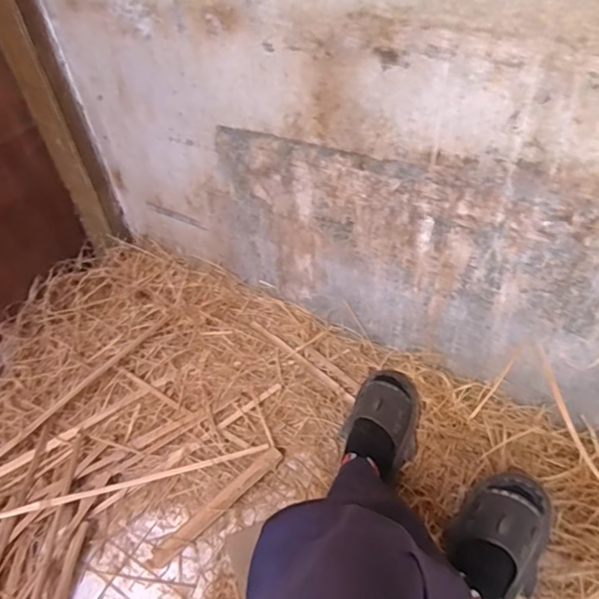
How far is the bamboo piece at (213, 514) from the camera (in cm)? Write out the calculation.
Edge pixels: (150, 566), (279, 450)
Actual size ≈ 34.5 cm
Size in pixels = sqrt((279 - 150)^2 + (566 - 450)^2) = 173 px
Focal length ≈ 510 px
Depth = focal length * actual size / size in pixels = 510 * 34.5 / 173 = 101.7 cm
